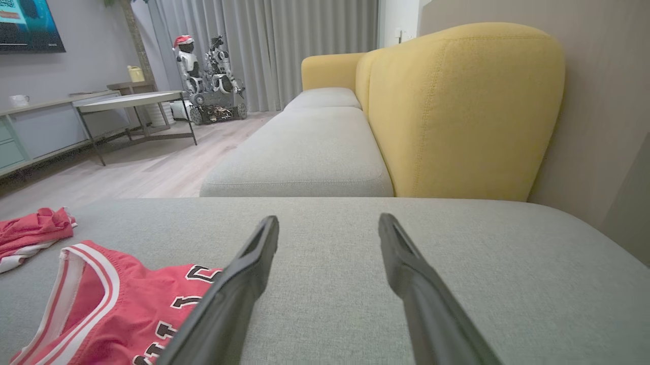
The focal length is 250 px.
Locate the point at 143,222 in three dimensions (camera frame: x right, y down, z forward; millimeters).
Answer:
(-338, 36, 459)

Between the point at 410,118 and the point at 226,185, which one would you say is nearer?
the point at 410,118

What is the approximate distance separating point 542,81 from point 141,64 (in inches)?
151.44

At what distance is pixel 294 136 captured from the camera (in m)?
0.947

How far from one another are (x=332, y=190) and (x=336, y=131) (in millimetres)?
419

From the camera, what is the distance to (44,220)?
41.1 centimetres

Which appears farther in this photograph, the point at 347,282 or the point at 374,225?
the point at 374,225

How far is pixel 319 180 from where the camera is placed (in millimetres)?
679

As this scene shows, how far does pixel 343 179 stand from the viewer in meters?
0.678

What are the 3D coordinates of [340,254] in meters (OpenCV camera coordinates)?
(0.021, 0.071, 0.340)

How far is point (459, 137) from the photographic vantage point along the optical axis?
0.537 meters

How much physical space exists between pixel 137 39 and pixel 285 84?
5.900 feet

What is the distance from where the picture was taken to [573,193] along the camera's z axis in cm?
49.5

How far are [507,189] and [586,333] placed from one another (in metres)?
0.428

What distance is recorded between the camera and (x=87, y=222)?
476mm

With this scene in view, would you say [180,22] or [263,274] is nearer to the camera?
[263,274]

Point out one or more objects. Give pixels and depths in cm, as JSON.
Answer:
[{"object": "garment", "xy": [112, 309], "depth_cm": 22.9}]

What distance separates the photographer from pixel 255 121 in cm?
311.3
